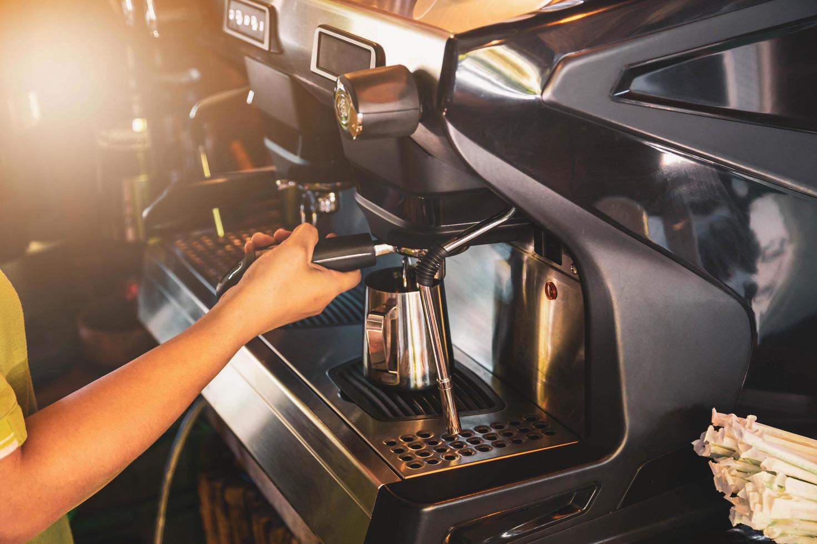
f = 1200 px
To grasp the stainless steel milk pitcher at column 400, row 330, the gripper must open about 7.8 cm.
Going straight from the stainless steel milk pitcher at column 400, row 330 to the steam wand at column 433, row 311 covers 9.2 cm.
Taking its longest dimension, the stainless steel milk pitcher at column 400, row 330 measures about 11.4 cm.
